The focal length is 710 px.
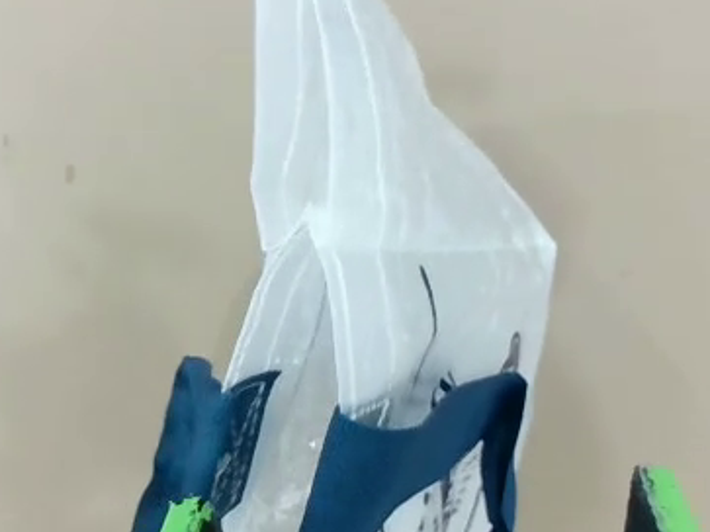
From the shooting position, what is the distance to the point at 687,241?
1.310 ft

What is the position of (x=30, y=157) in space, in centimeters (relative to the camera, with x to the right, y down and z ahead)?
(-21.9, -7.7, 44.4)

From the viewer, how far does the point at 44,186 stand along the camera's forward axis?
0.444 metres

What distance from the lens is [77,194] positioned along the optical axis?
0.441 meters

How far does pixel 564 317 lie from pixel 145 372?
263 mm

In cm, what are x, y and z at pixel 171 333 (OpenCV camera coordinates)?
(-11.6, 4.1, 43.7)

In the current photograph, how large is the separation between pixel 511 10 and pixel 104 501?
41.2 centimetres

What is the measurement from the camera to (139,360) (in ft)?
1.442

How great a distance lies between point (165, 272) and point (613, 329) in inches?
10.92

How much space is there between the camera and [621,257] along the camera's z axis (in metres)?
0.404

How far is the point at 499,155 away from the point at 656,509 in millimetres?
312

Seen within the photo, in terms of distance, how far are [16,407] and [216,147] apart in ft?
0.744

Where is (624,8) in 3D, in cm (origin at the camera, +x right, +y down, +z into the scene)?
(16.4, -16.1, 39.8)

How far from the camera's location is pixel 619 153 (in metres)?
0.402

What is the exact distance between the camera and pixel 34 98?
0.443 meters

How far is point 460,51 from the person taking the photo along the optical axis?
1.343 ft

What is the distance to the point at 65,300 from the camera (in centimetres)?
44.4

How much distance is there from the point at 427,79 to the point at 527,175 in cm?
8.1
